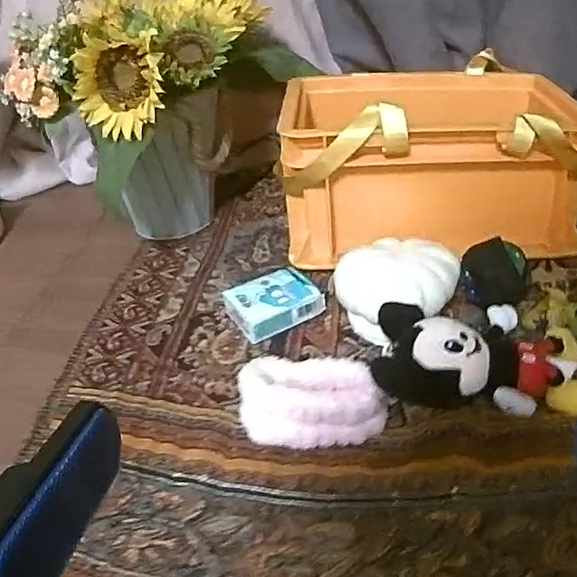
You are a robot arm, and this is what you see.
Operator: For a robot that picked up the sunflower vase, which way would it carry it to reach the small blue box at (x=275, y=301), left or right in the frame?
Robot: Right.
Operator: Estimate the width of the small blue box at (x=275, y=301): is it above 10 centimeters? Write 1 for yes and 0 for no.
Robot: 0
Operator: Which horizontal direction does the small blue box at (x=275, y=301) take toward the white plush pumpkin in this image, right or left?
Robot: Right.
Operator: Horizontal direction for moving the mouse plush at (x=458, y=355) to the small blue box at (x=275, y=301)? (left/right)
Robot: Left.
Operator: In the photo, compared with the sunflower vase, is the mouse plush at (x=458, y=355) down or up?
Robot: Down.
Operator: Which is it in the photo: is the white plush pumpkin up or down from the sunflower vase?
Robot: Down.
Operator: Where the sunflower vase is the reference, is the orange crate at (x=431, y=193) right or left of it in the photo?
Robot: Right.
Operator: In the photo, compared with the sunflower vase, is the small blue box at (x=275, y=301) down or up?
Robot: Down.
